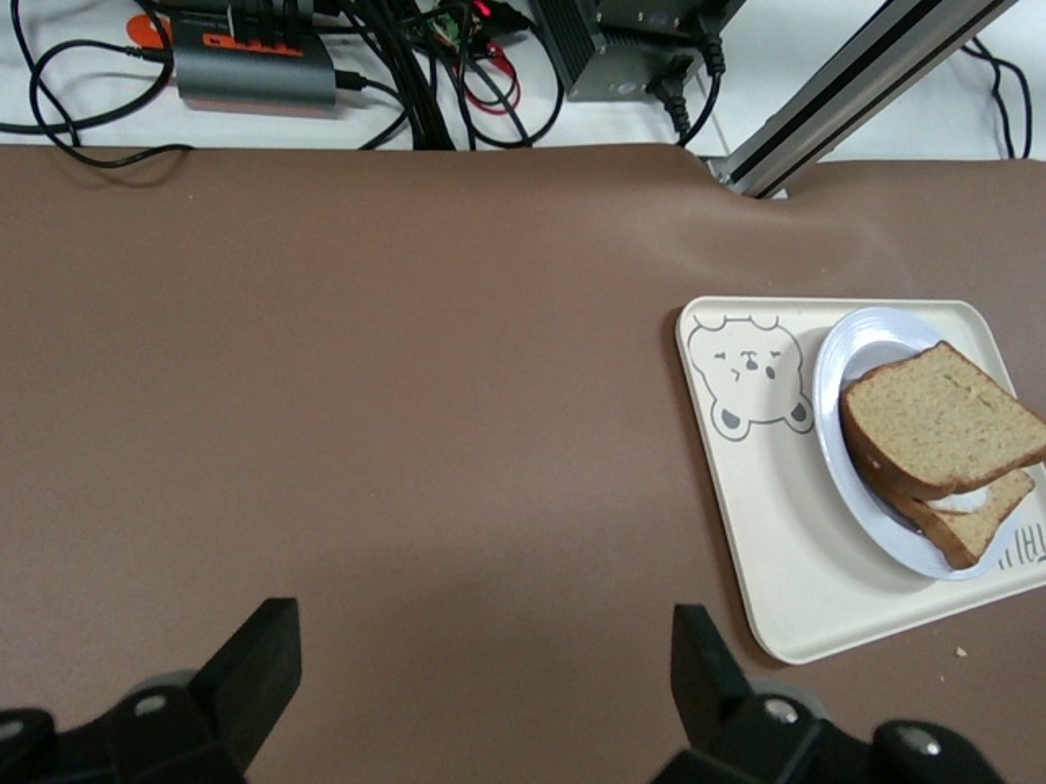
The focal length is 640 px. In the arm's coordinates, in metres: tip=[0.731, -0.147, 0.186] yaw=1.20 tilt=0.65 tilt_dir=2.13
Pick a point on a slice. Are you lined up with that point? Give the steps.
Slice: at (932, 428)
Going straight down, the gripper lands at: (358, 663)
Gap right in the image ≈ 0.379 m
Gap up in the image ≈ 0.149 m
Image right, in the arm's axes = (cos(yaw), sin(yaw)) = (cos(1.20), sin(1.20)) = (0.362, 0.932)
Image up, in the arm's axes = (-sin(yaw), cos(yaw)) = (-0.932, 0.362)
Move = gap right * image right + gap up * image up = 0.379 * (0.362, 0.932) + 0.149 * (-0.932, 0.362) = (-0.002, 0.407) m
New position = tip + move = (0.731, -0.147) + (-0.002, 0.407) = (0.729, 0.260) m
Length of the move = sqrt((-0.002)^2 + 0.407^2) = 0.407 m
Lined up (within 0.02 m)? 0.407 >= 0.02, so no
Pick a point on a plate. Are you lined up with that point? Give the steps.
Plate: at (870, 338)
Going straight down, the gripper lands at: (358, 663)
Gap right in the image ≈ 0.362 m
Gap up in the image ≈ 0.229 m
Image right, in the arm's axes = (cos(yaw), sin(yaw)) = (cos(1.20), sin(1.20)) = (0.362, 0.932)
Image up, in the arm's axes = (-sin(yaw), cos(yaw)) = (-0.932, 0.362)
Move = gap right * image right + gap up * image up = 0.362 * (0.362, 0.932) + 0.229 * (-0.932, 0.362) = (-0.082, 0.420) m
New position = tip + move = (0.731, -0.147) + (-0.082, 0.420) = (0.649, 0.273) m
Length of the move = sqrt((-0.082)^2 + 0.420^2) = 0.428 m
Lined up (within 0.02 m)? 0.428 >= 0.02, so no
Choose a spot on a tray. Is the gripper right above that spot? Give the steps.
Tray: at (822, 592)
Going straight down, the gripper lands at: (358, 663)
Gap right in the image ≈ 0.329 m
Gap up in the image ≈ 0.045 m
Image right, in the arm's axes = (cos(yaw), sin(yaw)) = (cos(1.20), sin(1.20)) = (0.362, 0.932)
Image up, in the arm's axes = (-sin(yaw), cos(yaw)) = (-0.932, 0.362)
Move = gap right * image right + gap up * image up = 0.329 * (0.362, 0.932) + 0.045 * (-0.932, 0.362) = (0.077, 0.323) m
New position = tip + move = (0.731, -0.147) + (0.077, 0.323) = (0.808, 0.176) m
Length of the move = sqrt(0.077^2 + 0.323^2) = 0.332 m
Lined up (within 0.02 m)? 0.332 >= 0.02, so no
